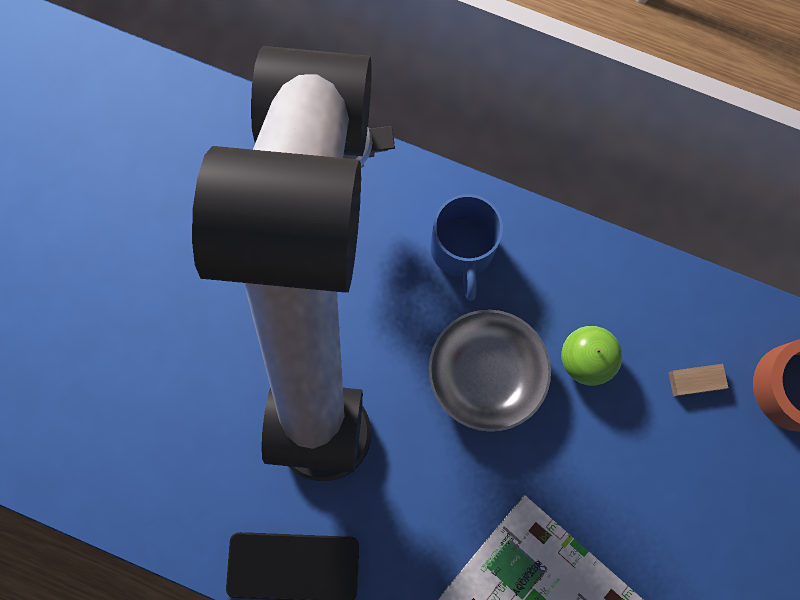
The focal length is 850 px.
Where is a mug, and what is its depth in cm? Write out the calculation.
Pixel: (466, 238)
Opposite edges: (448, 273), (481, 197)
Span in pixels = √((481 − 448)² + (273 − 197)²) = 83 px
True span ≈ 9.5 cm
Distance from the camera = focal length × true span / span in pixels = 850 × 9.5 / 83 = 97.3 cm
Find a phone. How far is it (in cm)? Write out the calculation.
Pixel: (292, 567)
Opposite edges: (228, 564), (357, 570)
Span in pixels = √((357 − 228)² + (570 − 564)²) = 129 px
True span ≈ 14.0 cm
Distance from the camera = focal length × true span / span in pixels = 850 × 14.0 / 129 = 92.2 cm
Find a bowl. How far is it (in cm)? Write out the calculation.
Pixel: (489, 370)
Opposite edges: (429, 371), (550, 371)
Span in pixels = 550 − 429 = 121 px
True span ≈ 13.4 cm
Distance from the camera = focal length × true span / span in pixels = 850 × 13.4 / 121 = 94.1 cm
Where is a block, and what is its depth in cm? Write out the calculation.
Pixel: (698, 380)
Opposite edges: (671, 383), (725, 376)
Span in pixels = √((725 − 671)² + (383 − 376)²) = 54 px
True span ≈ 6.3 cm
Distance from the camera = focal length × true span / span in pixels = 850 × 6.3 / 54 = 99.2 cm
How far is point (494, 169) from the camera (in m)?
1.309
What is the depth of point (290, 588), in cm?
91.4
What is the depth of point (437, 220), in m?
0.943
